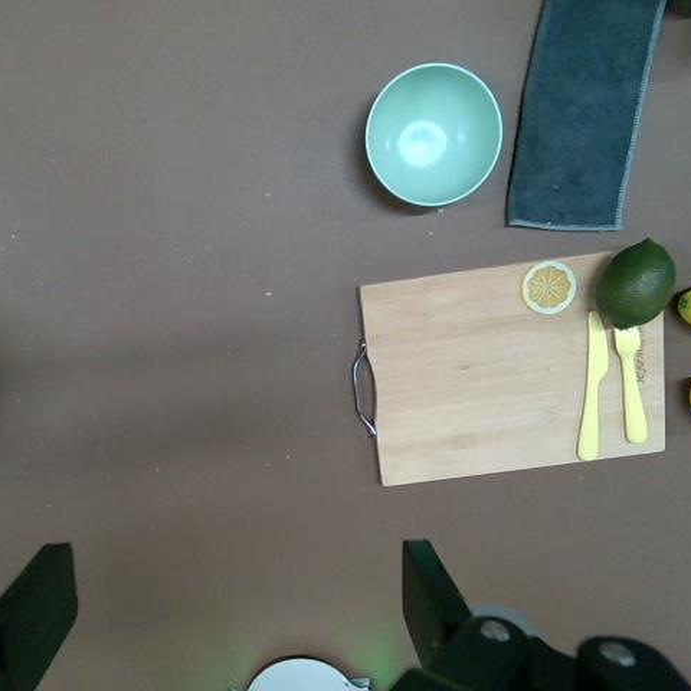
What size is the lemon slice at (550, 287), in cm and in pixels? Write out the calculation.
Real span: about 5.9 cm
Opposite edges: (523, 287), (576, 287)
Span in the image = 576 - 523 = 53 px
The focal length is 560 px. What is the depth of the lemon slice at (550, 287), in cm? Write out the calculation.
Distance from the camera = focal length * real span / span in the image = 560 * 5.9 / 53 = 62.3 cm
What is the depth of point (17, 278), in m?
0.628
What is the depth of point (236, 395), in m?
0.648
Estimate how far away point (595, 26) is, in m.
0.565
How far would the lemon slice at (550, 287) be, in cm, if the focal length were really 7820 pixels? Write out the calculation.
Distance from the camera = focal length * real span / span in the image = 7820 * 5.9 / 53 = 870.5 cm
